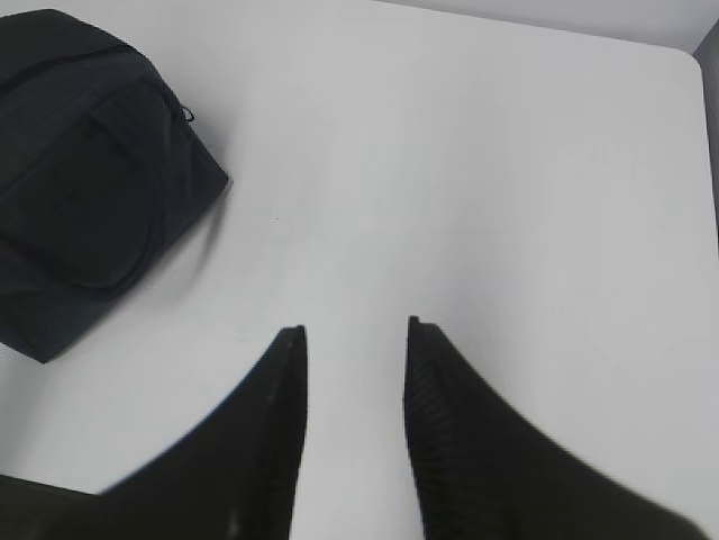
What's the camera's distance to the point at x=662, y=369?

From the lens, the point at x=662, y=369 is about 48 cm away.

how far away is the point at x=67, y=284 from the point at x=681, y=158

Straight-line distance, the point at x=681, y=158 to the point at x=67, y=284: 58 cm.

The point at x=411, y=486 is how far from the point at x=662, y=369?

The point at x=411, y=486 lies at a distance from the point at x=662, y=369 of about 24 cm.

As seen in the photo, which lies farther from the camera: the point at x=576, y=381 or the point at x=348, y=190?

Comparing the point at x=576, y=381 with the point at x=348, y=190, the object at greater depth is the point at x=348, y=190.

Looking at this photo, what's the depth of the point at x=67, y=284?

The camera is separated from the point at x=67, y=284 by 40 cm.

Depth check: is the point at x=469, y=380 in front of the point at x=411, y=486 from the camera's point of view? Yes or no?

yes

